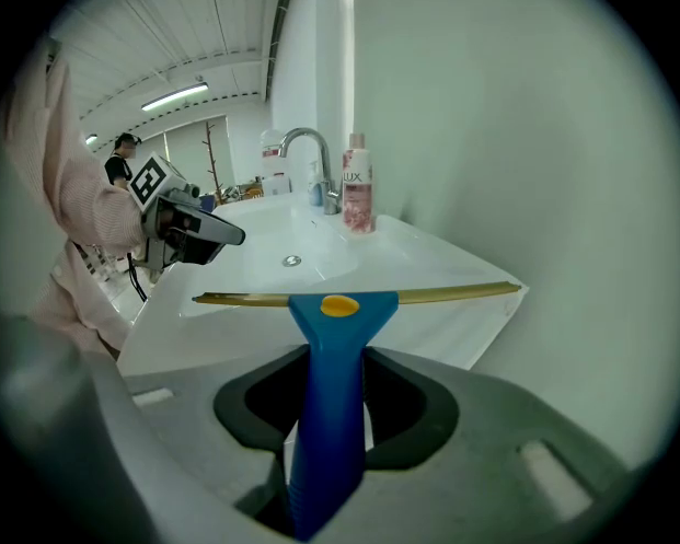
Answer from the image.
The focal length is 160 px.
Q1. Camera distance of the blue handle? In cm, please. Not visible? Then just say 'skip'.
A1. In this image, the depth of the blue handle is roughly 7.0 cm.

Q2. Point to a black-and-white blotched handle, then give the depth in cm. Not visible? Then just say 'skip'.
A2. skip

Q3. Find the blade. Give the pixel, then the depth in cm. Not visible? Then just say 'skip'.
A3. 452,296, 13.6 cm

Q4. Quick sanity check: pixel 333,222 more than 20 cm out from the camera? True or false?
A4. true

